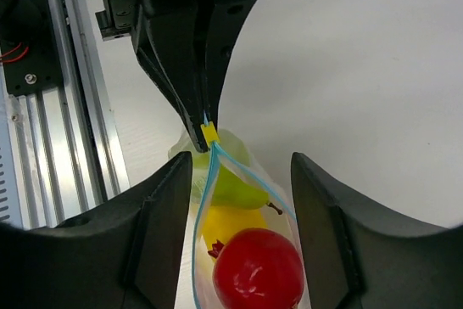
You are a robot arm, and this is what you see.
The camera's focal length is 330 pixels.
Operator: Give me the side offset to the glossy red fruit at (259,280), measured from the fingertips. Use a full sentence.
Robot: The side-to-side move that centers the gripper on the glossy red fruit at (259,280) is 1.3 cm right.
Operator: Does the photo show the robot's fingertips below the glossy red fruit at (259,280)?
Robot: No.
